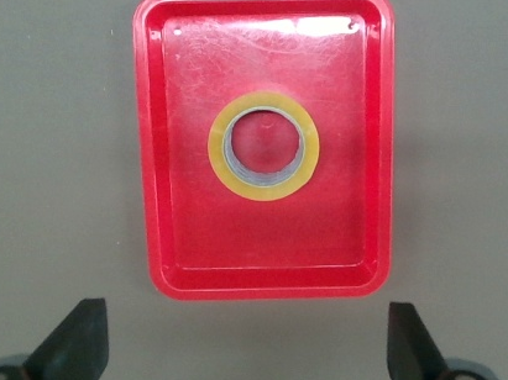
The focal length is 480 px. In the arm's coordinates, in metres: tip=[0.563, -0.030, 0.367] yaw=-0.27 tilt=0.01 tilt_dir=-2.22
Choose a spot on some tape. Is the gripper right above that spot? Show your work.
Tape: at (257, 186)
Going straight down, the gripper lands at: (272, 151)
Gap right in the image ~ -0.015 m
Gap up in the image ~ -0.028 m
Image right, in the arm's axes = (cos(yaw), sin(yaw)) = (cos(-0.27), sin(-0.27)) = (0.964, -0.267)
Image up, in the arm's axes = (-sin(yaw), cos(yaw)) = (0.267, 0.964)
Move = gap right * image right + gap up * image up = -0.015 * (0.964, -0.267) + (-0.028) * (0.267, 0.964) = (-0.022, -0.023) m
Target = tip + move = (0.563, -0.030) + (-0.022, -0.023) = (0.541, -0.053) m
Length of the move = sqrt((-0.022)**2 + (-0.023)**2) = 0.032 m
Lined up (within 0.02 m)? 0.032 >= 0.02, so no
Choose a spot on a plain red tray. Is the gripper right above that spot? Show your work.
Plain red tray: at (314, 46)
Going straight down, the gripper lands at: (272, 151)
Gap right in the image ~ 0.047 m
Gap up in the image ~ 0.116 m
Image right, in the arm's axes = (cos(yaw), sin(yaw)) = (cos(-0.27), sin(-0.27)) = (0.964, -0.267)
Image up, in the arm's axes = (-sin(yaw), cos(yaw)) = (0.267, 0.964)
Move = gap right * image right + gap up * image up = 0.047 * (0.964, -0.267) + 0.116 * (0.267, 0.964) = (0.076, 0.099) m
Target = tip + move = (0.563, -0.030) + (0.076, 0.099) = (0.639, 0.069) m
Length of the move = sqrt(0.076**2 + 0.099**2) = 0.125 m
Lined up (within 0.02 m)? 0.125 >= 0.02, so no
